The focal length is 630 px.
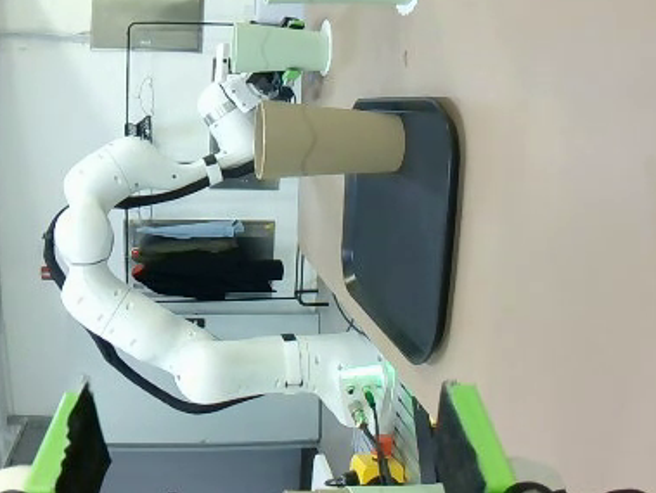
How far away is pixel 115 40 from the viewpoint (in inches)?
158.61

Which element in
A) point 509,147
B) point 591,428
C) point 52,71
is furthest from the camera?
point 52,71

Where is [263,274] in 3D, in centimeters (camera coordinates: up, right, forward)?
(-19.6, -44.7, 439.5)

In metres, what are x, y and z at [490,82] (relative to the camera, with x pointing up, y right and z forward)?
(0.133, 0.135, 0.491)

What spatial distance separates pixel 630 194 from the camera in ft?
1.091

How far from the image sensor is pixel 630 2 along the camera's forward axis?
0.315m

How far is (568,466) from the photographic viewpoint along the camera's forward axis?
382 millimetres

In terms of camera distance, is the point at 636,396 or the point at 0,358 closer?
the point at 636,396

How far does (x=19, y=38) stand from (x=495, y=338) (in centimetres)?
438.6

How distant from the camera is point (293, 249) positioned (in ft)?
14.773

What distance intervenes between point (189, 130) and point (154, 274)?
1.030m

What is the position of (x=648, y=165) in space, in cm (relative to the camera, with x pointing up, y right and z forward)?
(4.3, 17.9, 31.6)

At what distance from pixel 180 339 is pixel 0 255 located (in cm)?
372.2

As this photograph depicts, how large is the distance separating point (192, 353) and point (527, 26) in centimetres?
81.1

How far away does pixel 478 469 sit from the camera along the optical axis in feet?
0.346

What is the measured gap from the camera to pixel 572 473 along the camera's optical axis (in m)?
0.378

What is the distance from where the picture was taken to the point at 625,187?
0.336m

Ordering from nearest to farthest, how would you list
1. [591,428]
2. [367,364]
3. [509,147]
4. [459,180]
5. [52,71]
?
[591,428], [509,147], [459,180], [367,364], [52,71]

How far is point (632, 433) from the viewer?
324 mm

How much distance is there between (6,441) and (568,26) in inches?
200.78

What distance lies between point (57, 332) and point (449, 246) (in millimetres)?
4320

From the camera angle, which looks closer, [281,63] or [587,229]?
[587,229]
